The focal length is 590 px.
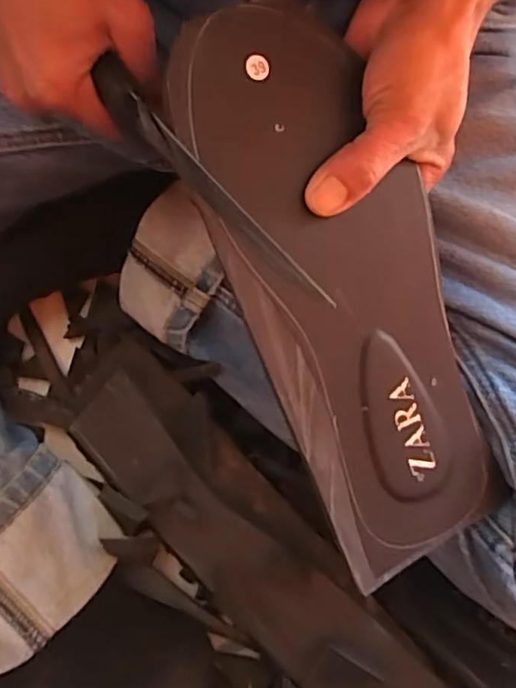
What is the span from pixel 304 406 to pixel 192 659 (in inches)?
7.18

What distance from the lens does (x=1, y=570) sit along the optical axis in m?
0.338

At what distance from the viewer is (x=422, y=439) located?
28.1 centimetres

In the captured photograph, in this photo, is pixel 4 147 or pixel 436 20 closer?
pixel 436 20

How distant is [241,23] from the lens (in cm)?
24.0

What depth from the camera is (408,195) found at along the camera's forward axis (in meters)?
0.274

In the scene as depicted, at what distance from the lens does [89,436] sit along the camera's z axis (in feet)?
1.301

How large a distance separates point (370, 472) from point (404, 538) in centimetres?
3.6

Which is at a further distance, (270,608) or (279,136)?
(270,608)

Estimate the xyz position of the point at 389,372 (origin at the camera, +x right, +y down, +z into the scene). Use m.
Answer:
(0.062, 0.013, 0.277)

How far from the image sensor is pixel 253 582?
1.178 ft

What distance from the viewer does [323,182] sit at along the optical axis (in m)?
0.253

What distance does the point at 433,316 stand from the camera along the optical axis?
28.0cm

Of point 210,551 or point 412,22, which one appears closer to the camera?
point 412,22

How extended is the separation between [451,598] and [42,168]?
351 millimetres

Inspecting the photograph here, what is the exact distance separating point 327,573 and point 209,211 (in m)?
0.219

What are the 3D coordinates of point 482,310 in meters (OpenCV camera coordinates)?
(0.117, -0.018, 0.301)

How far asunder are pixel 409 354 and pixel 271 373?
0.221 ft

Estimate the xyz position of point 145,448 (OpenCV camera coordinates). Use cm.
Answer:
(-7.0, 6.4, 38.7)

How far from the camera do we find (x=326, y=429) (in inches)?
10.74
